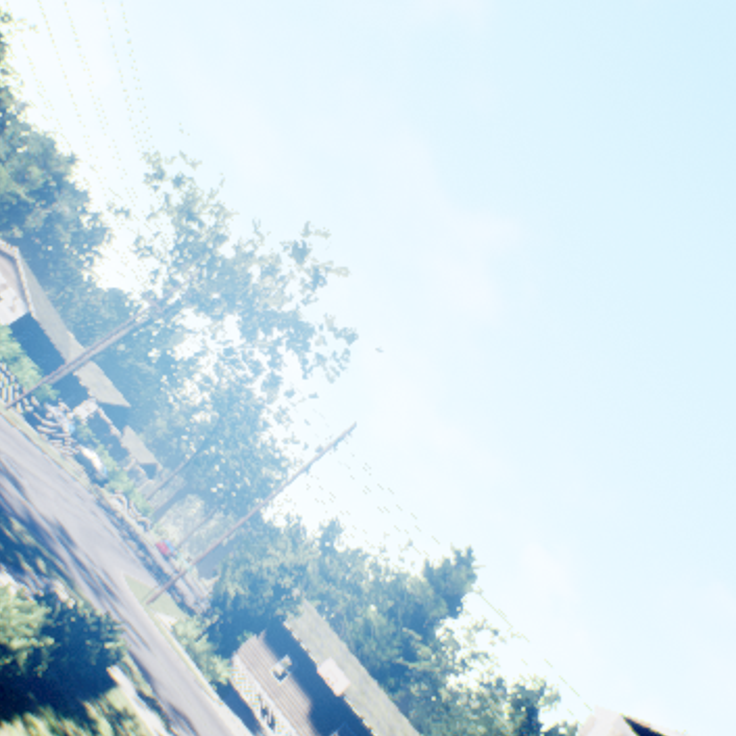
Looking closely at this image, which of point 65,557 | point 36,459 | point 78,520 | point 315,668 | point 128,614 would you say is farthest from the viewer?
point 315,668

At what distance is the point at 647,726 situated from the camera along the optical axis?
484cm

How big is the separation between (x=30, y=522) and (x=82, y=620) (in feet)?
26.2

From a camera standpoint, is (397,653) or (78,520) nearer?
(78,520)

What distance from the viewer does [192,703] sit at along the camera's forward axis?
67.1ft

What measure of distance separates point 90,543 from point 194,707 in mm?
8198

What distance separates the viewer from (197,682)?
24.6 meters

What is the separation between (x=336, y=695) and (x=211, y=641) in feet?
44.4

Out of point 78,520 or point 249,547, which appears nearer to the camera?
point 78,520

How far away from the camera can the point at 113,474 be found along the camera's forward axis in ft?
235

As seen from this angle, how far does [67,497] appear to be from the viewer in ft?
95.9

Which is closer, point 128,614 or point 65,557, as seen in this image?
point 65,557

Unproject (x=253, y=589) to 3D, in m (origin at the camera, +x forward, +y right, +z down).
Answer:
(28.87, -5.18, 9.60)

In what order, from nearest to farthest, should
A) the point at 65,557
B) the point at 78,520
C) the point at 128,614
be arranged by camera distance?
1. the point at 65,557
2. the point at 128,614
3. the point at 78,520

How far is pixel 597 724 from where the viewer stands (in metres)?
5.04

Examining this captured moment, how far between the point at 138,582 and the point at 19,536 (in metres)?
16.9

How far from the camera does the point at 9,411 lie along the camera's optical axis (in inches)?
1236

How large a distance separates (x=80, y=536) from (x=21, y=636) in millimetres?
17959

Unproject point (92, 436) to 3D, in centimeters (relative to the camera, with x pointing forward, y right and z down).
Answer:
(6742, -2918, 717)

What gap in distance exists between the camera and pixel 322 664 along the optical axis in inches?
1532

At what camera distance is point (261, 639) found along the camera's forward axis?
40.4 metres

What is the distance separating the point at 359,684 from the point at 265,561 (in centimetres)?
1783

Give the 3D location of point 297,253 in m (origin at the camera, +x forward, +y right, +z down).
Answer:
(40.48, -4.59, -7.06)
